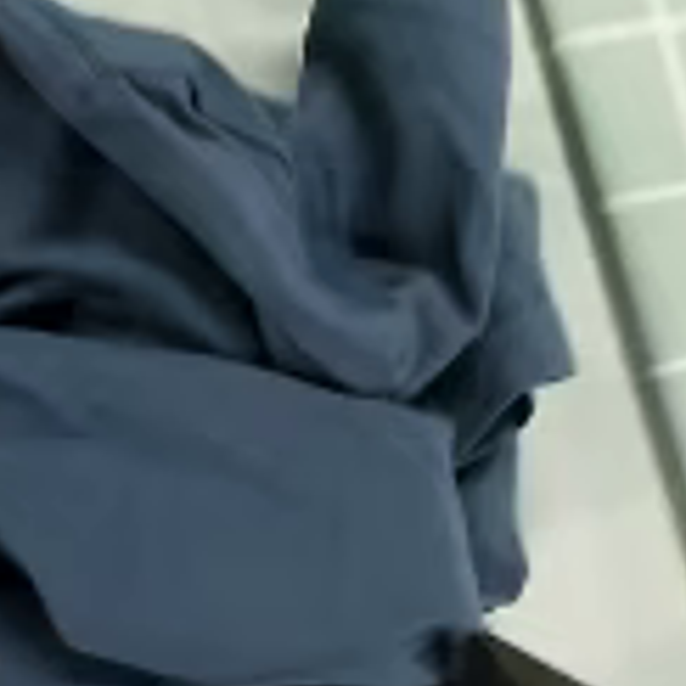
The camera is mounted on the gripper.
For this image, determine the depth of the spot at pixel (621, 570).
Answer:
373 millimetres
Say the depth of the spot at pixel (570, 632).
Answer:
367 millimetres
I want to know how far the spot at pixel (677, 193) is from the camera.
Answer:
396 millimetres
If I drew a straight line from the spot at pixel (570, 632) to the spot at pixel (492, 581), how long would it be?
Answer:
39 millimetres
